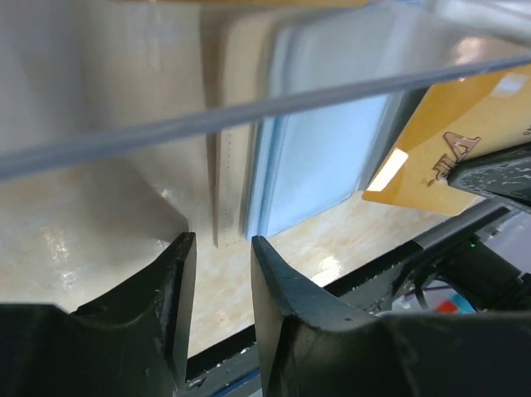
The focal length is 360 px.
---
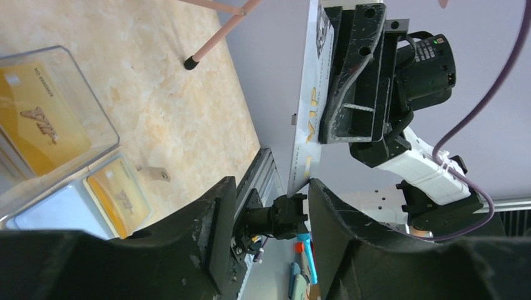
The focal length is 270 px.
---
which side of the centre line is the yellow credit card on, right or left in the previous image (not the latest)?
right
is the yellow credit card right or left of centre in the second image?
left
